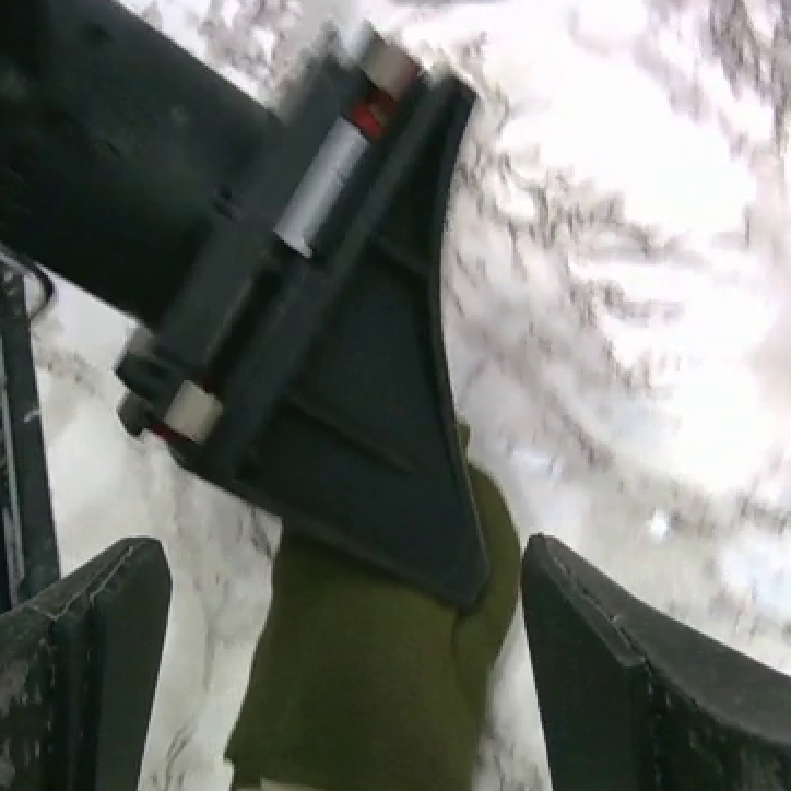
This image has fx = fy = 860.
The distance from the camera to the olive cloth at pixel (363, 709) is 7.5 inches.
